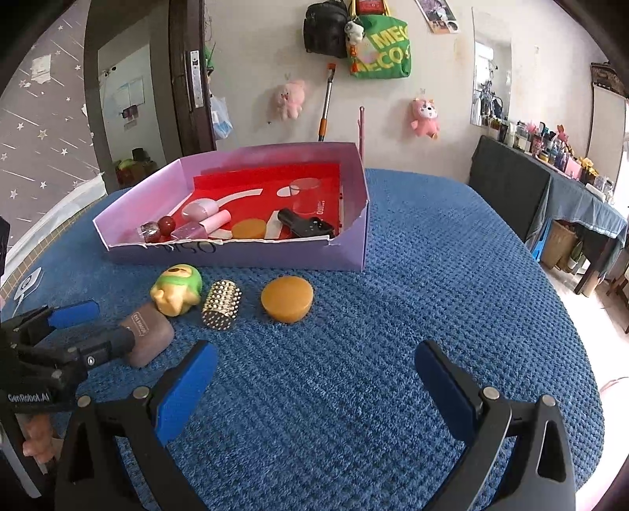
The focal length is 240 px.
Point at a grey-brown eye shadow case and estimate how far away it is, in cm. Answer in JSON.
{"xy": [153, 334], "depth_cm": 14.2}
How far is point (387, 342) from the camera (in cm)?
15.5
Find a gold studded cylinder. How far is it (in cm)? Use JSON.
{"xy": [221, 305], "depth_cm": 15.7}
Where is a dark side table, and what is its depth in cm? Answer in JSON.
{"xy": [511, 197], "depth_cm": 85.9}
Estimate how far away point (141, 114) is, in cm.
263.3
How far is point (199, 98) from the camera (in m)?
0.612
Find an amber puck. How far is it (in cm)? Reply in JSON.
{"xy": [287, 299], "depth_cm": 16.7}
